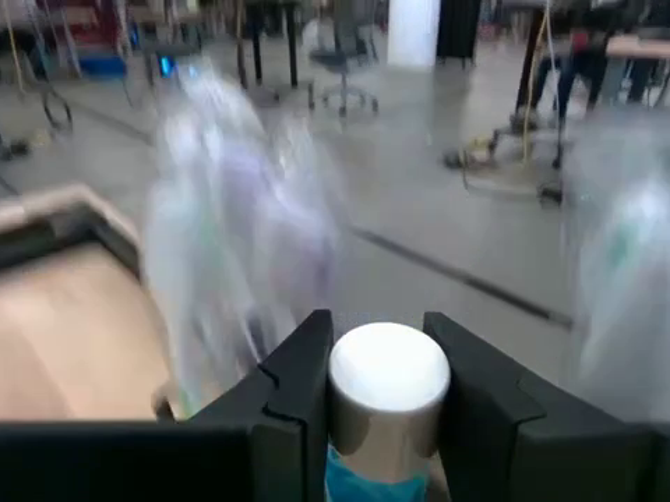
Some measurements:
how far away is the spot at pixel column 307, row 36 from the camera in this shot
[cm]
~503.0cm
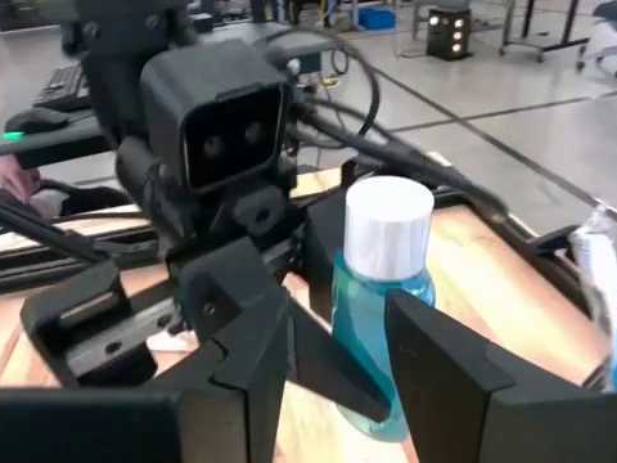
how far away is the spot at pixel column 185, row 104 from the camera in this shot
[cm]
~13.7cm
